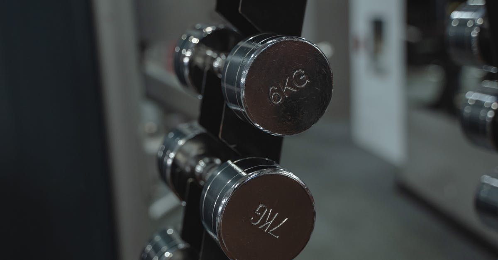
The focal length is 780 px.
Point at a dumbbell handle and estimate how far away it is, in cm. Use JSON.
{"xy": [209, 59], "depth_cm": 83.3}
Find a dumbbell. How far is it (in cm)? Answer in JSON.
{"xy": [259, 76], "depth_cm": 66.3}
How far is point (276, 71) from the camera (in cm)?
66.3
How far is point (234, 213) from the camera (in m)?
0.68
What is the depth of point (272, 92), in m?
0.67
